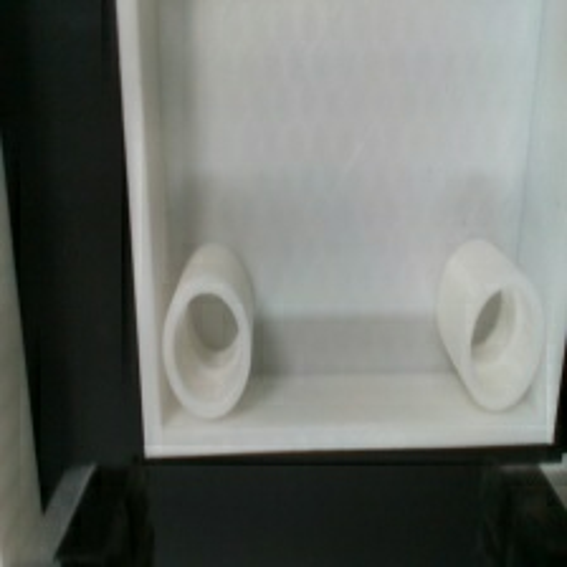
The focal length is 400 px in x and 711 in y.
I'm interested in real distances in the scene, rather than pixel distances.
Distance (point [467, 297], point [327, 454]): 7 centimeters
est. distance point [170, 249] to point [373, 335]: 9 centimeters
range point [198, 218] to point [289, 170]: 4 centimeters
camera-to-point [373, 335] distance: 18 centimeters
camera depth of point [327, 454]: 19 centimeters
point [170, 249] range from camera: 17 centimeters
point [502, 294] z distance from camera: 17 centimeters
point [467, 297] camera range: 16 centimeters
